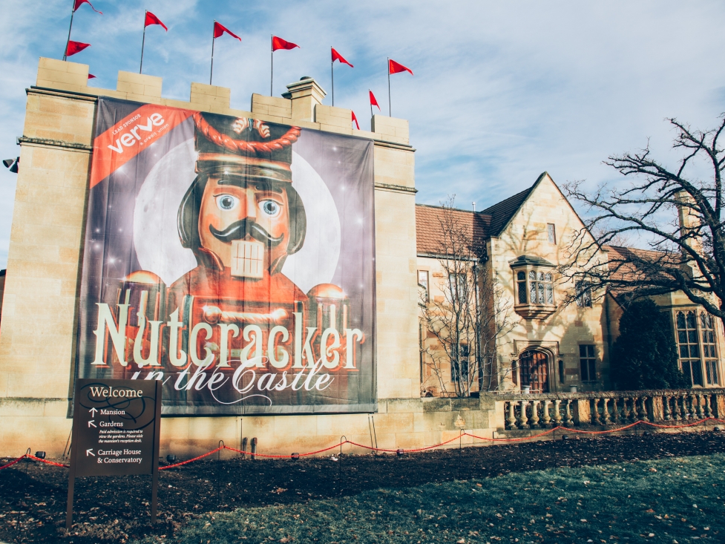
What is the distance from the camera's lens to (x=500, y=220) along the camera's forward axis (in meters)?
26.4

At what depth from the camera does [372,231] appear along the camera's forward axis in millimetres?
14195

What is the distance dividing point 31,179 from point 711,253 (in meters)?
26.6

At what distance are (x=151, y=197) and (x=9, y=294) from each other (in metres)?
3.77

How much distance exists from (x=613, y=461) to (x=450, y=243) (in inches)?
530

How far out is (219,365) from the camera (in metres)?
12.2

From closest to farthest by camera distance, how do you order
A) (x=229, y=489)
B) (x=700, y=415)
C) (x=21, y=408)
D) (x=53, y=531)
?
1. (x=53, y=531)
2. (x=229, y=489)
3. (x=21, y=408)
4. (x=700, y=415)

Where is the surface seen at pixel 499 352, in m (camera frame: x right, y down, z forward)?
(6.22, 3.67, 23.61)

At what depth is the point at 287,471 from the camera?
11.0 meters

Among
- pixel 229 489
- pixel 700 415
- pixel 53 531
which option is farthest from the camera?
pixel 700 415

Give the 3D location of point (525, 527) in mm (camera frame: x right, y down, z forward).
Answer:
(2254, 3545, 7242)

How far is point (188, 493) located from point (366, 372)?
227 inches

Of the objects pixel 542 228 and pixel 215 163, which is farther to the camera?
pixel 542 228

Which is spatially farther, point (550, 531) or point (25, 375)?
point (25, 375)

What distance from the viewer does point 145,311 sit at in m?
11.8

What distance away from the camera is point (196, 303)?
1220 cm

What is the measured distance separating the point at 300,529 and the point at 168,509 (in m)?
2.24

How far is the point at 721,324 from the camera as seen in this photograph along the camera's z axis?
89.1 feet

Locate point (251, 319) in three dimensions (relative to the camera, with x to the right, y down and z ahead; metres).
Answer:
(-2.72, 1.17, 12.62)

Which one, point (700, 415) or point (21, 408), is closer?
point (21, 408)

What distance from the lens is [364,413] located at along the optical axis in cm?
1341

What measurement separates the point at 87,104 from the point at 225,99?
331 cm

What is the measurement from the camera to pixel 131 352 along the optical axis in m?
11.6
